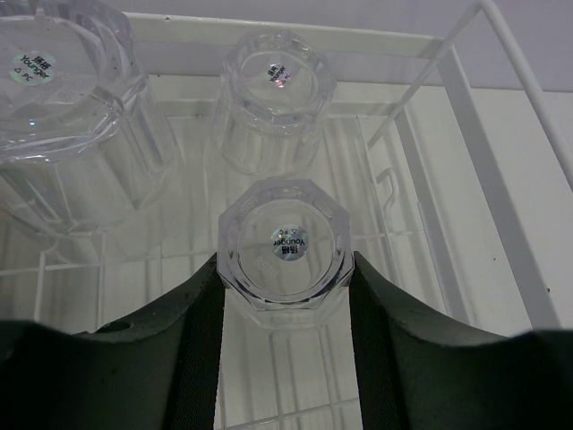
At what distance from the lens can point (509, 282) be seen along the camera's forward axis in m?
0.270

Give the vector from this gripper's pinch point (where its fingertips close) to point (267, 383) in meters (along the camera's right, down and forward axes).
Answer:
(-0.013, 0.080, 0.057)

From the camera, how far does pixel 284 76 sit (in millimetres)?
145

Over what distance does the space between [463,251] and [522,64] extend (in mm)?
163

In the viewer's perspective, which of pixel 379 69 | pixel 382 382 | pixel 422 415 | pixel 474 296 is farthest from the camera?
pixel 379 69

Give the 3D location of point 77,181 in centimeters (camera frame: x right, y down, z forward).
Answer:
(-6.9, -1.1, 11.2)

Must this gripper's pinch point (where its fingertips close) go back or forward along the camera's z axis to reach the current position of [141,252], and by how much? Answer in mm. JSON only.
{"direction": "forward", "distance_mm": 68}

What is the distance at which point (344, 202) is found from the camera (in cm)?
26.3

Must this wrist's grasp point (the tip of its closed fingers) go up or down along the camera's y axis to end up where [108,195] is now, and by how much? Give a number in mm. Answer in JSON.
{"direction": "up", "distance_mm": 26}

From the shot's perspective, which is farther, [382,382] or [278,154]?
[278,154]

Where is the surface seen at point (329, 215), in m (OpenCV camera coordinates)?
(0.014, 0.000, 0.127)

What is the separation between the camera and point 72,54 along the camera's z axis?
0.109 metres

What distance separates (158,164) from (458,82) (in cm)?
15.6

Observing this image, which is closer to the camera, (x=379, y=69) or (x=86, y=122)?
(x=86, y=122)

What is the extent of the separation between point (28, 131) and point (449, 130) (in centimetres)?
31.6

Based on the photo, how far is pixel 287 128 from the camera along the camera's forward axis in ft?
0.458

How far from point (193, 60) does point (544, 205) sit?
32.2 centimetres

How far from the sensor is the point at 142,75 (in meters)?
0.112

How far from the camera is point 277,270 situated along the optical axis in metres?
0.121

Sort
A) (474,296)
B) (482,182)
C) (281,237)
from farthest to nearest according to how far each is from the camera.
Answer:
(474,296) → (482,182) → (281,237)

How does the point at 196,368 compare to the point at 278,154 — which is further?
the point at 278,154

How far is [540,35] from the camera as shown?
29.6cm

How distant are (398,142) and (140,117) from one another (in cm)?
23.5

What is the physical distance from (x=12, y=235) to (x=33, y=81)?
0.144 metres

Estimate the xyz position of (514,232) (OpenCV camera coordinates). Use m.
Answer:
(0.100, 0.007, 0.156)

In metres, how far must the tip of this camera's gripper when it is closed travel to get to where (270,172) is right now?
0.042

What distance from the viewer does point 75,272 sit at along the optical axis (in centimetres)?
20.6
